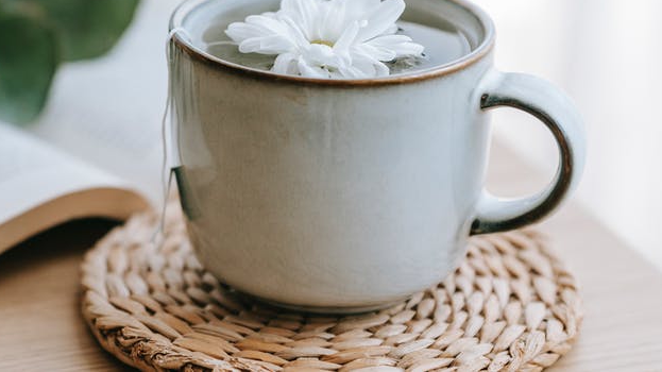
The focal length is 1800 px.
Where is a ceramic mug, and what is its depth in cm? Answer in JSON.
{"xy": [346, 155], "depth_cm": 48.3}
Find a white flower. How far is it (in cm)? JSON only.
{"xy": [327, 33], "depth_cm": 50.1}
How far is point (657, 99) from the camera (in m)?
0.801
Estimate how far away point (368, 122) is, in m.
0.479
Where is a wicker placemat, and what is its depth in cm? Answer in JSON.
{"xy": [260, 336], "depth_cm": 51.5}
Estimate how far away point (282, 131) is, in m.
0.483
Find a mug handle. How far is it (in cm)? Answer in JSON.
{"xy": [564, 138], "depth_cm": 49.7}
